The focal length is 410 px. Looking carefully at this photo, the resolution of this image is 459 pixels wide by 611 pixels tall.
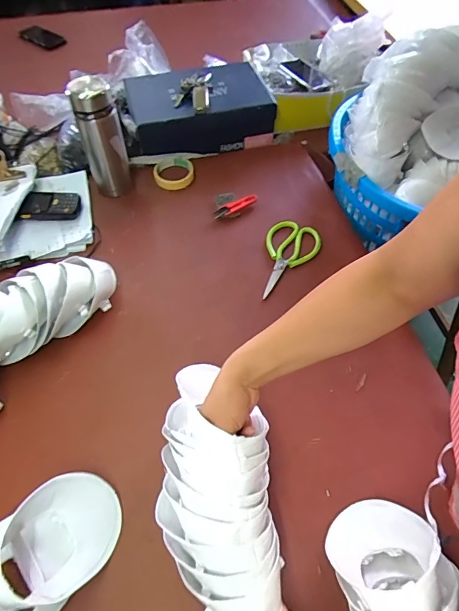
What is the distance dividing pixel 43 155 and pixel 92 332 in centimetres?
46.7

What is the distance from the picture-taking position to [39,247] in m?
0.790

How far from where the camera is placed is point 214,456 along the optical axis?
47.5 cm

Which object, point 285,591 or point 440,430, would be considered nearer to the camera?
point 285,591

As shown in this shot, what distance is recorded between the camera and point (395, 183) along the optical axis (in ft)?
2.550

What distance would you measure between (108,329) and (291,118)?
0.644 meters

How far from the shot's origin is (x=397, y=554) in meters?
0.481

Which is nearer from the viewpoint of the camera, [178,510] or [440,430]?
[178,510]

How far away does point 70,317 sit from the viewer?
68.2 cm

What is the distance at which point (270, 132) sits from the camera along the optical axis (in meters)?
0.963

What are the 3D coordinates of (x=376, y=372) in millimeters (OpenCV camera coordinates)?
(232, 106, 656)

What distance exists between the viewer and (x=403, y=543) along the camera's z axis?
1.584 feet

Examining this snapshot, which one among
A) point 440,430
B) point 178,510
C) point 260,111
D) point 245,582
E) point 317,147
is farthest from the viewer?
point 317,147

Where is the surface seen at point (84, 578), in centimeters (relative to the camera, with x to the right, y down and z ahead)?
(-17.0, 32.0, 48.4)

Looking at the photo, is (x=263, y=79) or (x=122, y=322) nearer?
(x=122, y=322)

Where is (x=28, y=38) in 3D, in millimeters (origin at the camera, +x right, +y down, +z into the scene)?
(-673, -896, 1386)

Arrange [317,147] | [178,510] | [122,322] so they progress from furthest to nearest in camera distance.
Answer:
[317,147]
[122,322]
[178,510]

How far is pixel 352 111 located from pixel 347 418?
583 millimetres

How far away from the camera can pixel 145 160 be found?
0.921m

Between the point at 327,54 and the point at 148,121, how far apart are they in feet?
1.554

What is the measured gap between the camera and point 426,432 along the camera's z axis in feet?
2.071

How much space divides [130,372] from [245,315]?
21.9 centimetres

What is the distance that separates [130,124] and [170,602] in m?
0.840
